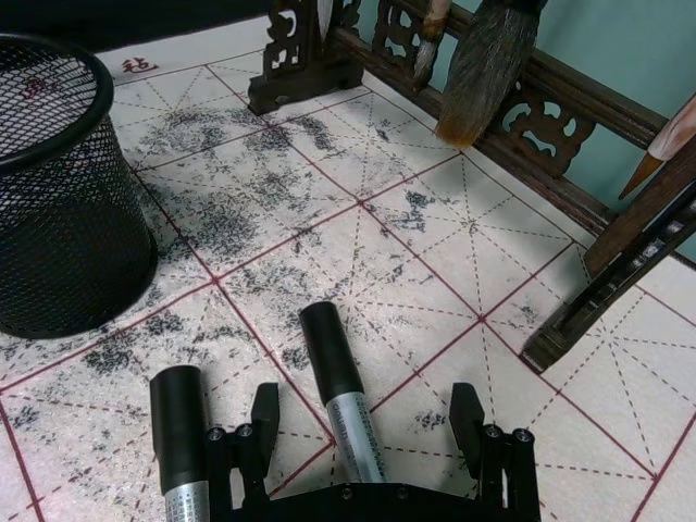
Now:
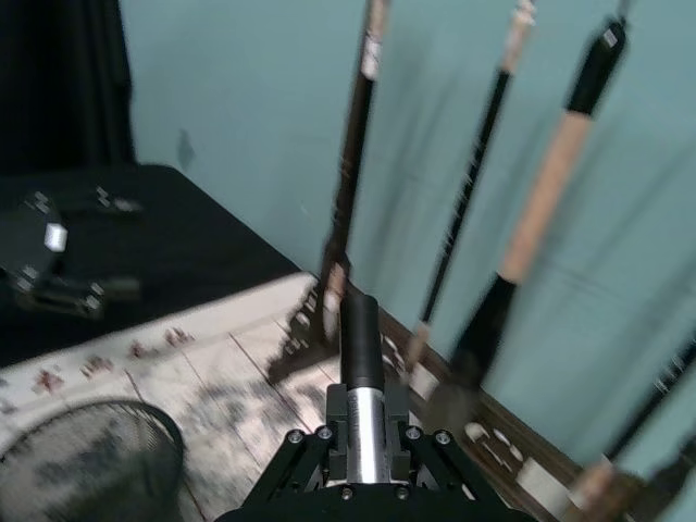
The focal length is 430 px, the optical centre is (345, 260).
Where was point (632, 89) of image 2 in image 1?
out of view
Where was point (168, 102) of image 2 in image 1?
out of view
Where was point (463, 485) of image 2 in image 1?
on the gripper
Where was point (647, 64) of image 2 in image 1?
out of view
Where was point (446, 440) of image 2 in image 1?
on the gripper
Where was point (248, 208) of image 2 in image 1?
out of view
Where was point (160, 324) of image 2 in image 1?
[115, 53]
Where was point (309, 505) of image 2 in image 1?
on the gripper
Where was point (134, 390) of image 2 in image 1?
hidden
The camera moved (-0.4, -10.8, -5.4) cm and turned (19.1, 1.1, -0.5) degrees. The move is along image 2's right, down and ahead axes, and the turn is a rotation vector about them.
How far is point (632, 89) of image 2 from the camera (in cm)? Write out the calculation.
In image 1: out of view, so can't triangulate
Estimated depth ~ 26.5 cm
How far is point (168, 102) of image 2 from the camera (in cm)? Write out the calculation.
In image 1: out of view, so can't triangulate
Estimated depth ~ 70.9 cm
